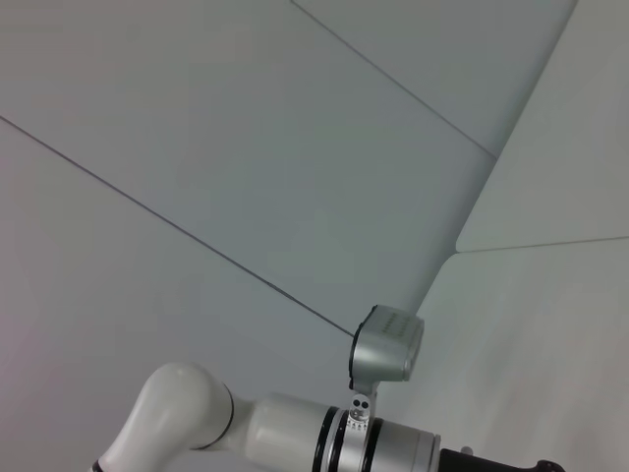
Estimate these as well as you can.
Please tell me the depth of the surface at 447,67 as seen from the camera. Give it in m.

Roughly 0.997 meters

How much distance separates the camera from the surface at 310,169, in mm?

Roughly 922 millimeters

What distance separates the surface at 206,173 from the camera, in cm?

Roughly 87.4 centimeters

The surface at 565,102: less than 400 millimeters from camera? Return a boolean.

False

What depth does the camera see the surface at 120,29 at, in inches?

Roughly 33.3 inches

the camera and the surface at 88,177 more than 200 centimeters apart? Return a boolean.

False

